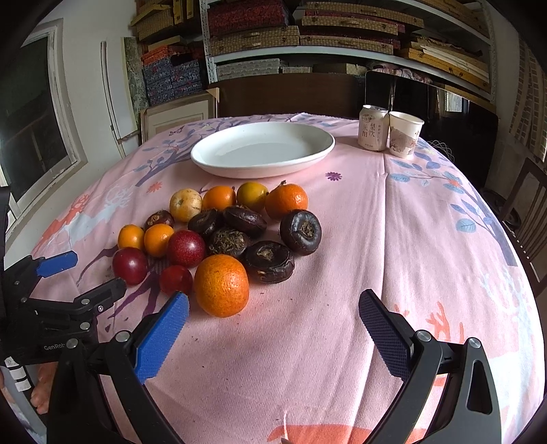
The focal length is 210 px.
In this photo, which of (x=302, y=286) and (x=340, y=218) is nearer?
(x=302, y=286)

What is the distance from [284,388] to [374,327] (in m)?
0.07

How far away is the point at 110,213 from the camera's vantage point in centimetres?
28.4

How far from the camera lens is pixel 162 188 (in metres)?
0.32

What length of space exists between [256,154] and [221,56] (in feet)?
3.66

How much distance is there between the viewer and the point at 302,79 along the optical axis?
3.091ft

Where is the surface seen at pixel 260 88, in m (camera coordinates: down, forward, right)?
(-0.843, 1.020, -0.086)

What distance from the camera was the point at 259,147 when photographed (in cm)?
39.2

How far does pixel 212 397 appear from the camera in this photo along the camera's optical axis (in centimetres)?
10.4

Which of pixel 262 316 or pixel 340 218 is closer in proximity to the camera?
pixel 262 316

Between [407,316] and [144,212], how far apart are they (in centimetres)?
34.7

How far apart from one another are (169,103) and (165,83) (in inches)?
9.55

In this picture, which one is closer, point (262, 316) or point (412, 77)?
point (262, 316)

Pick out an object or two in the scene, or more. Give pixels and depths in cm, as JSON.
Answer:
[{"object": "white plate", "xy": [263, 170], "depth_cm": 26.5}, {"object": "big orange", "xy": [221, 285], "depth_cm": 13.3}]

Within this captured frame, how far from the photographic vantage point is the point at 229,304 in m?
0.13

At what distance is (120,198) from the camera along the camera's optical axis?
1.041 ft

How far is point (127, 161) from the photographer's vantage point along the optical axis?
44.2 cm

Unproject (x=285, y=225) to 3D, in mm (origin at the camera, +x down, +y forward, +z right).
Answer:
(-6, 185, 9)
